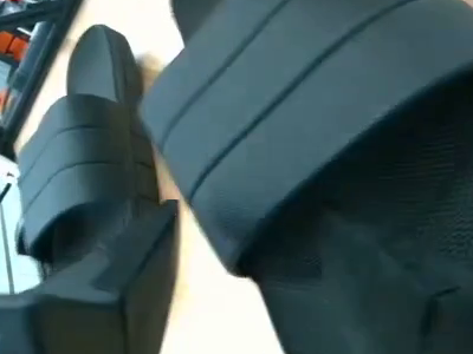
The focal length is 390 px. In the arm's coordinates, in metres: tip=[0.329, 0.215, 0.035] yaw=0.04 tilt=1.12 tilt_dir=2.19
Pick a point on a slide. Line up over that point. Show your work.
Slide: pixel (350, 112)
Going straight down, the gripper lands at: (247, 215)
Offset right in the picture ≈ 0.034 m
Offset up in the picture ≈ 0.020 m
Picture right, in the arm's axes = (cos(yaw), sin(yaw)) = (cos(0.04), sin(0.04)) = (0.999, 0.040)
Picture up, in the arm's axes = (-sin(yaw), cos(yaw)) = (-0.040, 0.999)
Move = offset right * picture right + offset up * picture up = 0.034 * (0.999, 0.040) + 0.020 * (-0.040, 0.999) = (0.033, 0.021) m
Target = tip + move = (0.329, 0.215) + (0.033, 0.021) = (0.362, 0.236) m
Distance to move = sqrt(0.033^2 + 0.021^2) = 0.039 m
Lined up before the move (within 0.02 m)? 0.039 >= 0.02, so no
